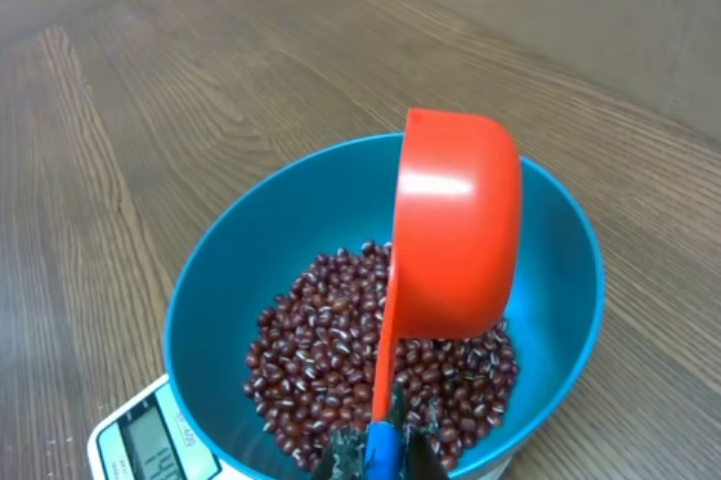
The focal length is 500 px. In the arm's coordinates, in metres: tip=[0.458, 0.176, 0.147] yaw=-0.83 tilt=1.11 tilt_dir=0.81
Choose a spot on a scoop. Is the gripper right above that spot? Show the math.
Scoop: at (454, 230)
Spot straight below the gripper: below the image
Error right in the image ~ 0.015 m
Error up in the image ~ 0.054 m
Image right, in the arm's axes = (cos(yaw), sin(yaw)) = (cos(-0.83), sin(-0.83)) = (0.675, -0.738)
Image up, in the arm's axes = (-sin(yaw), cos(yaw)) = (0.738, 0.675)
Move = error right * image right + error up * image up = 0.015 * (0.675, -0.738) + 0.054 * (0.738, 0.675) = (0.050, 0.025) m
Target = tip + move = (0.458, 0.176) + (0.050, 0.025) = (0.508, 0.201) m
Distance to move = sqrt(0.050**2 + 0.025**2) = 0.056 m
Lined up (within 0.02 m)? 0.056 >= 0.02, so no
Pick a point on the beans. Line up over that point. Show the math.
Beans: at (316, 361)
Spot straight below the gripper: below the image
Error right in the image ~ -0.046 m
Error up in the image ~ 0.074 m
Image right, in the arm's axes = (cos(yaw), sin(yaw)) = (cos(-0.83), sin(-0.83)) = (0.675, -0.738)
Image up, in the arm's axes = (-sin(yaw), cos(yaw)) = (0.738, 0.675)
Move = error right * image right + error up * image up = -0.046 * (0.675, -0.738) + 0.074 * (0.738, 0.675) = (0.024, 0.084) m
Target = tip + move = (0.458, 0.176) + (0.024, 0.084) = (0.482, 0.260) m
Distance to move = sqrt(0.024**2 + 0.084**2) = 0.087 m
Lined up before moving (within 0.02 m)? 0.087 >= 0.02, so no
